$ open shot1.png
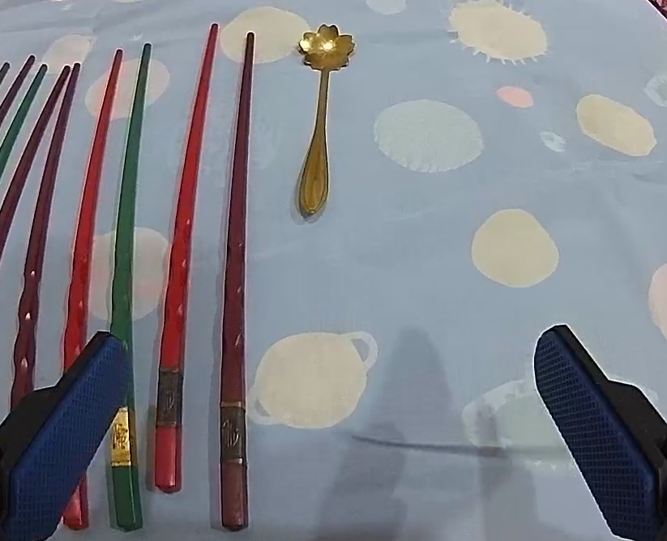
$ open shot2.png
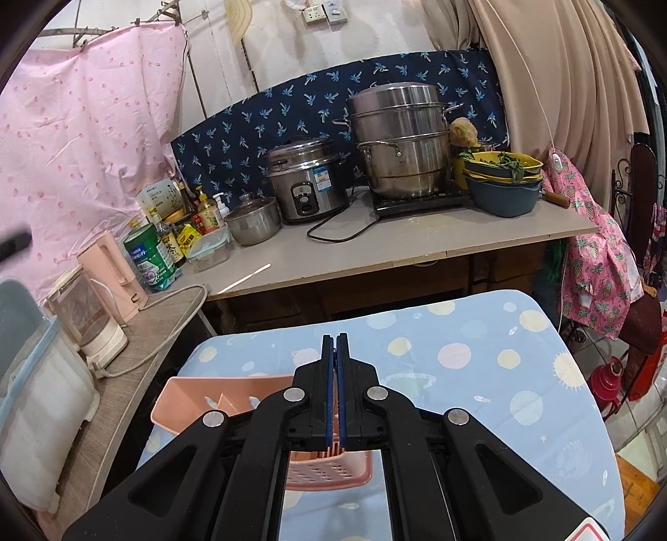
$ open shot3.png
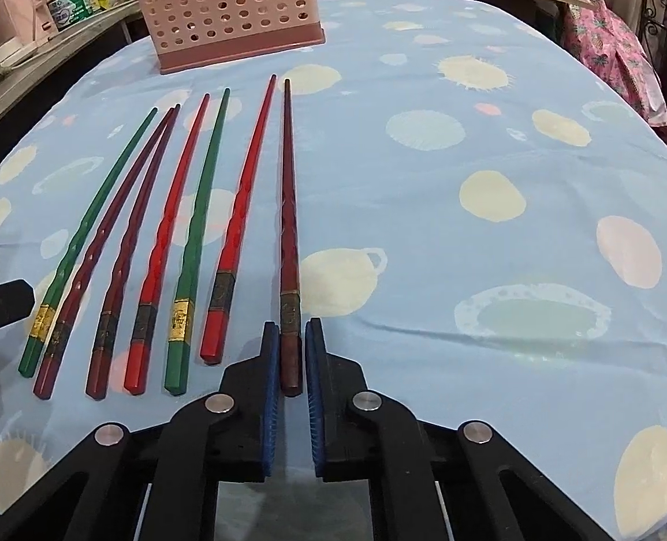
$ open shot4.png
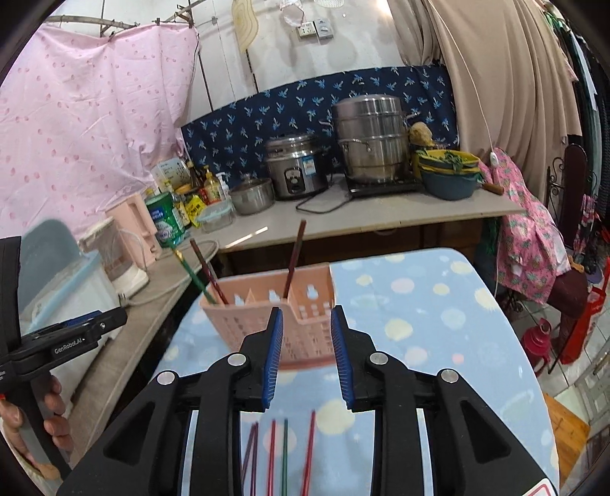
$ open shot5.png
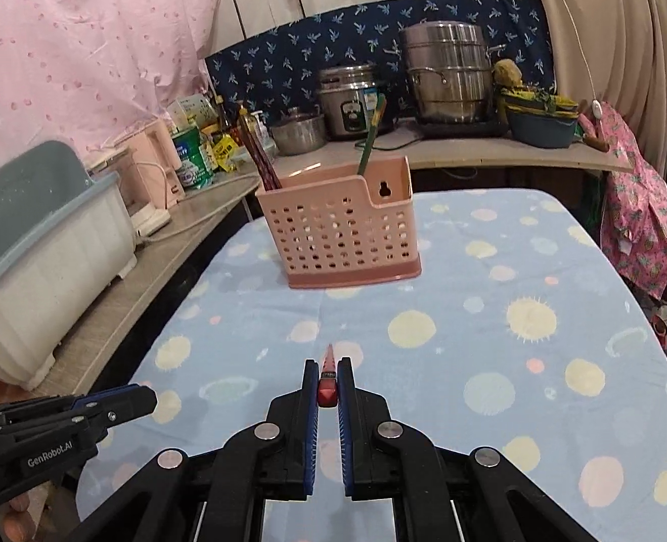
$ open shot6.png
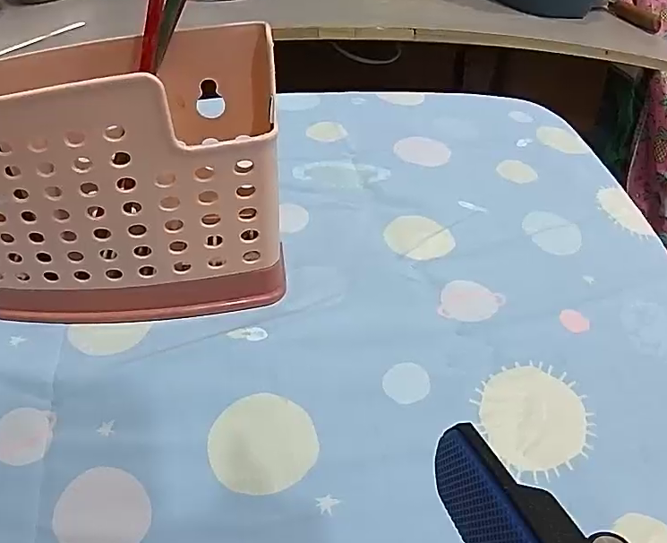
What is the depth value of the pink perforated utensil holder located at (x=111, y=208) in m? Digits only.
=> 0.257
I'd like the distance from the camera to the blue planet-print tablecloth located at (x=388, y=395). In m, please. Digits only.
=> 0.277
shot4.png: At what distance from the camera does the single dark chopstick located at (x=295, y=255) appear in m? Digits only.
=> 0.307
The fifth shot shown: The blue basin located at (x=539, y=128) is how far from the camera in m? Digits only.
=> 0.652
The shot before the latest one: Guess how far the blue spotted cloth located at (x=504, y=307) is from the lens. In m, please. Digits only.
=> 0.319
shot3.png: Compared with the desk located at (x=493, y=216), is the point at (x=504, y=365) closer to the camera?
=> Yes.
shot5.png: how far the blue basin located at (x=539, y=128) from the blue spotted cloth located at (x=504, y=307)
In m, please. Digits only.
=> 0.658
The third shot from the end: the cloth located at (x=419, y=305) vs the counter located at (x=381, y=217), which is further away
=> counter
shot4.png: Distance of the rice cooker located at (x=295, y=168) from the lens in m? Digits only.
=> 0.878
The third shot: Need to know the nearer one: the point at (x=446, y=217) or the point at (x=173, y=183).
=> point at (x=446, y=217)
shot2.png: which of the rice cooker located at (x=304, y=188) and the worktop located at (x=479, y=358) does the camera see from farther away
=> rice cooker
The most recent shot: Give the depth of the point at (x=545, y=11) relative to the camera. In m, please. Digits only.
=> 0.723
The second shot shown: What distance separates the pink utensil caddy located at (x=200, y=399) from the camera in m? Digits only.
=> 0.231
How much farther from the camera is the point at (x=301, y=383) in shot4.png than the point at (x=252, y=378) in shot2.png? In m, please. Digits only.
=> 0.119
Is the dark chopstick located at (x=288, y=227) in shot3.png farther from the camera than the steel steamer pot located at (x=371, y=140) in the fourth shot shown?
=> No.
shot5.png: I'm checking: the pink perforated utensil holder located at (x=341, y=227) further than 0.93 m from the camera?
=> No.
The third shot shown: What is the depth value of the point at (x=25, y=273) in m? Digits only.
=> 0.162
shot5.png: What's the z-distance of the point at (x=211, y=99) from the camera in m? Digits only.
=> 1.230
